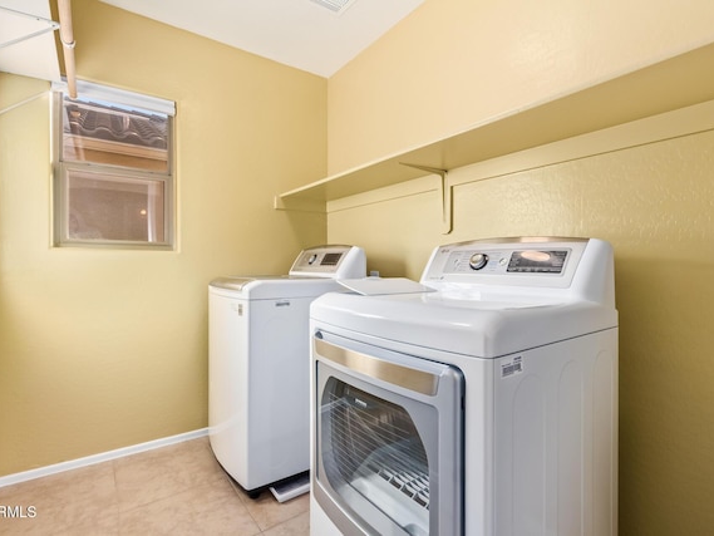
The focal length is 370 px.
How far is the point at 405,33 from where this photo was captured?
224 centimetres

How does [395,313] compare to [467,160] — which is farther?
[467,160]

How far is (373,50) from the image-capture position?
8.17 feet

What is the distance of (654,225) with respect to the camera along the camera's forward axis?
1.26 metres

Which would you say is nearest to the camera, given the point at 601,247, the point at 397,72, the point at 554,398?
the point at 554,398

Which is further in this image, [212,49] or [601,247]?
[212,49]

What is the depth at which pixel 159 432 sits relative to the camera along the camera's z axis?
2232 mm

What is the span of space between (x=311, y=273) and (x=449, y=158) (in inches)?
41.2

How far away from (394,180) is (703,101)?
1.33 metres

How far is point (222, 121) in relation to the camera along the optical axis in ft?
8.04

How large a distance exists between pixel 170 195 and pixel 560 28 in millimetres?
2221

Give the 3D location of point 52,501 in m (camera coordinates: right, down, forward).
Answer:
(-1.45, 1.11, 1.72)

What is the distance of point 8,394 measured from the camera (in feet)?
6.05

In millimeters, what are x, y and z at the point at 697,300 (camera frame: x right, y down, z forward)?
(1059, 102, 1178)

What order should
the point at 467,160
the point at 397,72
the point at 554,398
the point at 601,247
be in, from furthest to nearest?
the point at 397,72 → the point at 467,160 → the point at 601,247 → the point at 554,398

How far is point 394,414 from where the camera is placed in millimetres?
1017

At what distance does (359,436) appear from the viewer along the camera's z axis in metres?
1.16

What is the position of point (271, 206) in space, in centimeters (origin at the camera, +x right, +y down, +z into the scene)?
(-62, -44, 266)

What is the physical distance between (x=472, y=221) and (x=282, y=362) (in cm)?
116

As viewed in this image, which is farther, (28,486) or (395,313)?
(28,486)

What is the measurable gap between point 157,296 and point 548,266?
6.91 ft

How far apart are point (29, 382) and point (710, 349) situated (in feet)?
9.52

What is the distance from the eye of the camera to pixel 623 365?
134cm
